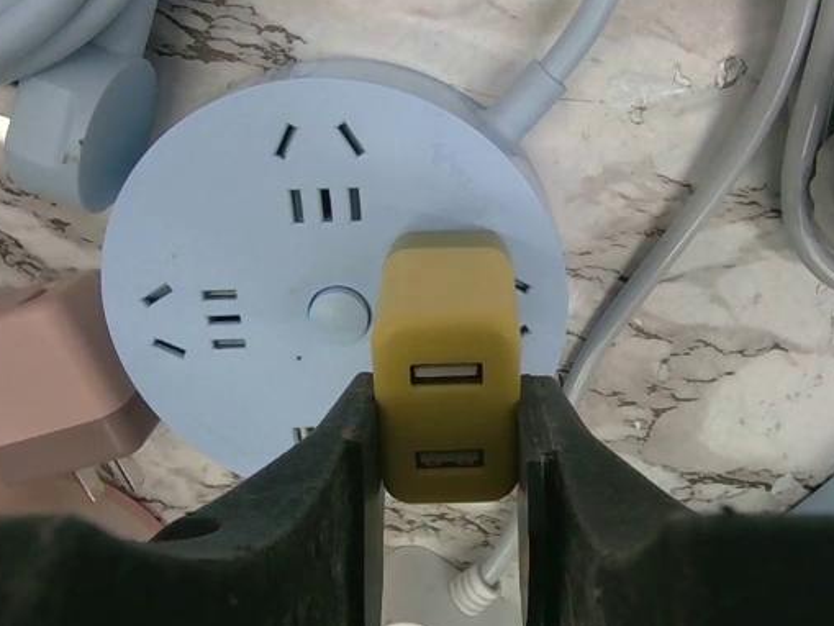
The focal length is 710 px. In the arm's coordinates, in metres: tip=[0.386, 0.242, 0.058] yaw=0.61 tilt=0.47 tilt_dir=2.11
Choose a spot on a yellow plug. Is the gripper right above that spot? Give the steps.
Yellow plug: pixel (444, 331)
Going straight down, the gripper lands at: (459, 387)
Offset right in the image ≈ -0.002 m
Offset up in the image ≈ 0.022 m
Image right, in the arm's axes = (cos(yaw), sin(yaw)) = (cos(0.61), sin(0.61)) = (0.820, 0.573)
Image up, in the arm's axes = (-sin(yaw), cos(yaw)) = (-0.573, 0.820)
Move = offset right × image right + offset up × image up = -0.002 × (0.820, 0.573) + 0.022 × (-0.573, 0.820) = (-0.014, 0.017) m
Goal = tip + move = (0.386, 0.242) + (-0.014, 0.017) = (0.372, 0.259) m
Distance to move = √((-0.014)² + 0.017²) = 0.022 m
Lined up (within 0.02 m)? 0.022 ≥ 0.02, so no
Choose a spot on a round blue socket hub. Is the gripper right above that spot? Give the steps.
Round blue socket hub: pixel (344, 156)
Going straight down, the gripper lands at: (459, 387)
Offset right in the image ≈ -0.023 m
Offset up in the image ≈ 0.044 m
Image right, in the arm's axes = (cos(yaw), sin(yaw)) = (cos(0.61), sin(0.61)) = (0.820, 0.573)
Image up, in the arm's axes = (-sin(yaw), cos(yaw)) = (-0.573, 0.820)
Move = offset right × image right + offset up × image up = -0.023 × (0.820, 0.573) + 0.044 × (-0.573, 0.820) = (-0.044, 0.023) m
Goal = tip + move = (0.386, 0.242) + (-0.044, 0.023) = (0.342, 0.265) m
Distance to move = √((-0.044)² + 0.023²) = 0.050 m
Lined up (within 0.02 m)? 0.050 ≥ 0.02, so no
